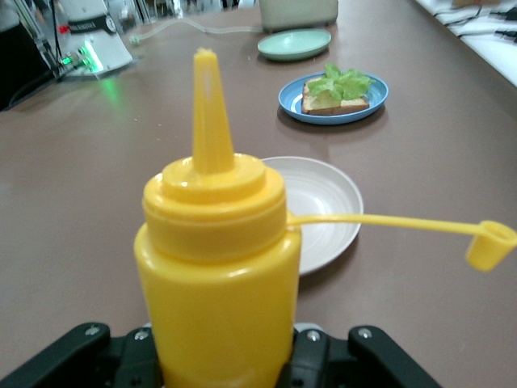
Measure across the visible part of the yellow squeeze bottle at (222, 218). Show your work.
Actual span ≈ 3.8 cm
Opposite edges: (145, 218), (286, 218)
Span in the image = 286 - 145 = 141 px
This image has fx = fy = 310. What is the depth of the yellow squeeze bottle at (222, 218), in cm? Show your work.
Depth = focal length × actual span / span in the image = 310 × 3.8 / 141 = 8.4 cm
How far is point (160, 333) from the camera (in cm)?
8.9
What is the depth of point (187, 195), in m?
0.08
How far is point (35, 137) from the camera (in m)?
0.70
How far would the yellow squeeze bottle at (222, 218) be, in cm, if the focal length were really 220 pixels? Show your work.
Depth = focal length × actual span / span in the image = 220 × 3.8 / 141 = 5.9 cm
